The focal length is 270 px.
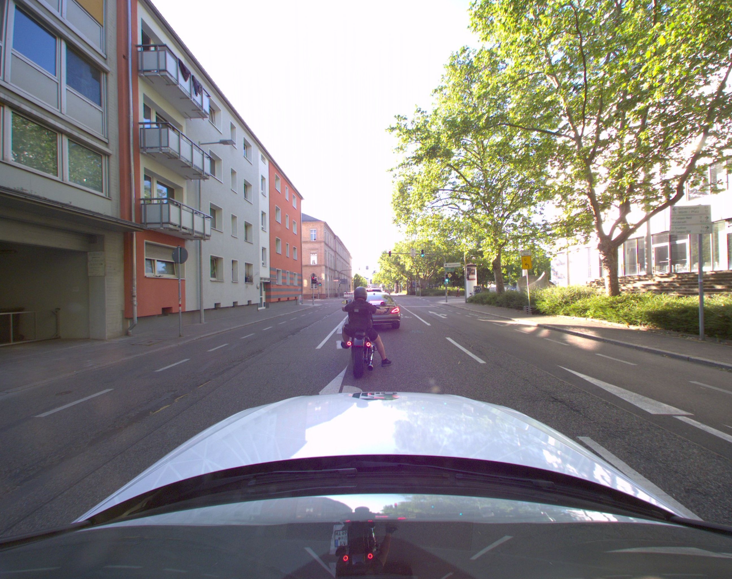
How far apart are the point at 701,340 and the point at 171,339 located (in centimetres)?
1550

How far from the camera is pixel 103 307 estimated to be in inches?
350

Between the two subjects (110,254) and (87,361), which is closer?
(87,361)

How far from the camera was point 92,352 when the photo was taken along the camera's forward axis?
7.35 m

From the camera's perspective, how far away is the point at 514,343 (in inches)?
296

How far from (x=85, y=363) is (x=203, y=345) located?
8.36ft

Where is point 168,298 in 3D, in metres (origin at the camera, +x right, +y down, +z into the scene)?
(-8.35, 0.44, 11.28)

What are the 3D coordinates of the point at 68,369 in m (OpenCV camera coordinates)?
(-6.55, 1.74, 5.92)

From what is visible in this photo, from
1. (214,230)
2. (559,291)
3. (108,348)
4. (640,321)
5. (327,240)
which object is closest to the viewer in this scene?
(108,348)

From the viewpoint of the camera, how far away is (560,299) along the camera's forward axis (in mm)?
13072

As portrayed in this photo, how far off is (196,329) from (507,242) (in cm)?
2092

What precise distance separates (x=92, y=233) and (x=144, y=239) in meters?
1.66

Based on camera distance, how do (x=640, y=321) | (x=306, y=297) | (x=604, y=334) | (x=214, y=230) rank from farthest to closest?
1. (x=306, y=297)
2. (x=214, y=230)
3. (x=640, y=321)
4. (x=604, y=334)

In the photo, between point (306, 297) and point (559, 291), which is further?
point (306, 297)

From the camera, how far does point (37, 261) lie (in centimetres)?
907

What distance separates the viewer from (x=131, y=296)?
9.55 metres

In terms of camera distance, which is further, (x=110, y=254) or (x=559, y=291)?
(x=559, y=291)

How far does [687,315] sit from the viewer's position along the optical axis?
788 centimetres

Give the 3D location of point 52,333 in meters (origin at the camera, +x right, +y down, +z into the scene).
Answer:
(-10.55, 1.50, 9.08)

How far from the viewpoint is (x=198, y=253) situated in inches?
522

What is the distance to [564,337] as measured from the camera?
27.8 feet

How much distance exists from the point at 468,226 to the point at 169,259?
1971 cm

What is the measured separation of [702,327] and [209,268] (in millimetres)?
18650
